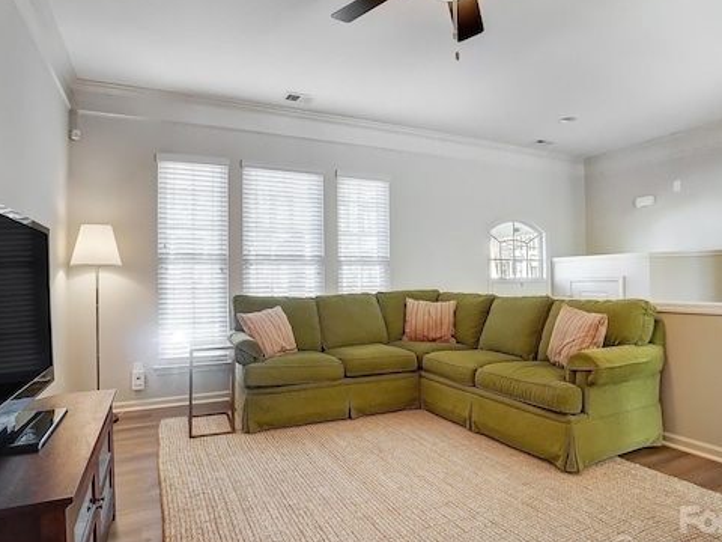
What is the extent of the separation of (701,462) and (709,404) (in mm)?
362

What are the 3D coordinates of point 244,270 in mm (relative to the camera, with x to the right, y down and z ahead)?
(-1129, -6, 4321)

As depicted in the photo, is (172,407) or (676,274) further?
(676,274)

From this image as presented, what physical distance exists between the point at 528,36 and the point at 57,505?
11.8ft

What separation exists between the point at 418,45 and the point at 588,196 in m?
4.35

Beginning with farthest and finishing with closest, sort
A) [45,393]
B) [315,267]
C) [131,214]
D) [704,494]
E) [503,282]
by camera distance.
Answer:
[503,282] → [315,267] → [131,214] → [45,393] → [704,494]

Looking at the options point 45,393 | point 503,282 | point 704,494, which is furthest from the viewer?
point 503,282

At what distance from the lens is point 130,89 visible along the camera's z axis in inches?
155

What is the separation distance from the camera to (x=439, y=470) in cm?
261

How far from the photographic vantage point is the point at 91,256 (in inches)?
137

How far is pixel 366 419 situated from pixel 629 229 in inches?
179

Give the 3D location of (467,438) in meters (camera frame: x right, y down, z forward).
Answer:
(0.73, 1.16, 3.12)

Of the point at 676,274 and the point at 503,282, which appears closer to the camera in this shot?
the point at 676,274

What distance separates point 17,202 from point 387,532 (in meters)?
2.55

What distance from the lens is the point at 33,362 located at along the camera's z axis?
179cm

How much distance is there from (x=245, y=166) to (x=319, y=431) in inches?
101

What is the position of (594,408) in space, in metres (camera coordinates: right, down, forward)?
(1.37, 0.81, 2.65)

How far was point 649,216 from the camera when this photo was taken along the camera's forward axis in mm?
5703

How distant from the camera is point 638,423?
9.46 ft

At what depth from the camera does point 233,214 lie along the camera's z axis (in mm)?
4277

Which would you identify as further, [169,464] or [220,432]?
[220,432]

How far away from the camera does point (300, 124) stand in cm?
462

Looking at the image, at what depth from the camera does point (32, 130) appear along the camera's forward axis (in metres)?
2.68
